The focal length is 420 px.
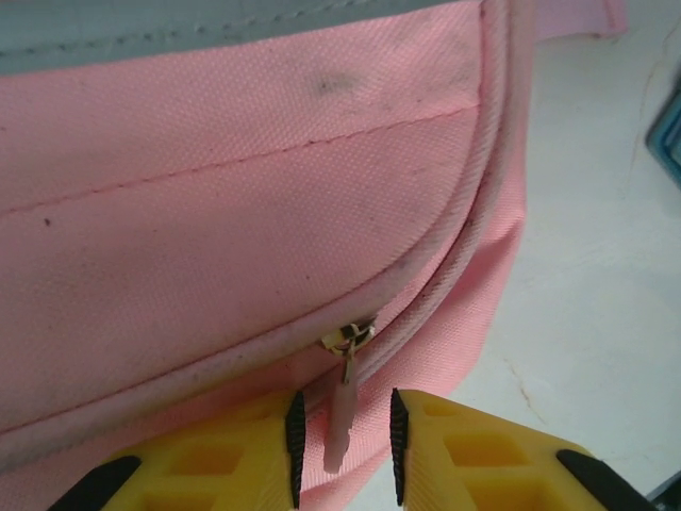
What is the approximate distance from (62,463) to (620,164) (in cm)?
29.3

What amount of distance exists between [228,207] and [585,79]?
245mm

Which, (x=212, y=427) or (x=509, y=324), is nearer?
(x=212, y=427)

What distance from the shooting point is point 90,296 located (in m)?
0.06

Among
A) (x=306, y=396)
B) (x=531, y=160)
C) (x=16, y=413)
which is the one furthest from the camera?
(x=531, y=160)

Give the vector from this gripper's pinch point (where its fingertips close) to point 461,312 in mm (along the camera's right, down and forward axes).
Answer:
(31, -18, 22)

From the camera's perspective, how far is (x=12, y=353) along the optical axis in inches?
2.39

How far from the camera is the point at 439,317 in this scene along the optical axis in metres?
0.11

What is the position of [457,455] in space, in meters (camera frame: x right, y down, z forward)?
(0.019, 0.034, 0.070)

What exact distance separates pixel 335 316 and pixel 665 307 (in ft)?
0.95

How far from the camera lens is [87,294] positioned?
0.06 meters

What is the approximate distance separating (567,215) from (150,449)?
0.24 meters

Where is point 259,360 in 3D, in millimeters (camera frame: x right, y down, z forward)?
(-14, 19, 73)

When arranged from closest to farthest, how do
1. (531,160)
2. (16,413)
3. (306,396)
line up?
(16,413) < (306,396) < (531,160)

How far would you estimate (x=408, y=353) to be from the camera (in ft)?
0.36

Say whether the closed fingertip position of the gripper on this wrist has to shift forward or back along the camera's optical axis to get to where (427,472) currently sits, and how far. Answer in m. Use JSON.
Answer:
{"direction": "back", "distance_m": 0.034}

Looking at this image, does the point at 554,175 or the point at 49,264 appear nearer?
the point at 49,264

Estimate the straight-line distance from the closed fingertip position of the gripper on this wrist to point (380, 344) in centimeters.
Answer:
1.6

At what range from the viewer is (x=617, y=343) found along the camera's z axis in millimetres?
261

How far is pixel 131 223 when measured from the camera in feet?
0.21

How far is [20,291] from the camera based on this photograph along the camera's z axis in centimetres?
6.1

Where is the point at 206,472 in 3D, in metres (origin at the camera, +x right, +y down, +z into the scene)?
(-0.022, 0.036, 0.067)

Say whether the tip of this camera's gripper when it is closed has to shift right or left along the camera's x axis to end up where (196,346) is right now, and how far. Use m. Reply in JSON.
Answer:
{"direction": "left", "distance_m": 0.026}

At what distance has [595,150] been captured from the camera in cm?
24.1

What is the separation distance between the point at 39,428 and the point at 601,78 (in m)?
0.29

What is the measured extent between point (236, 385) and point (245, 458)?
16 millimetres
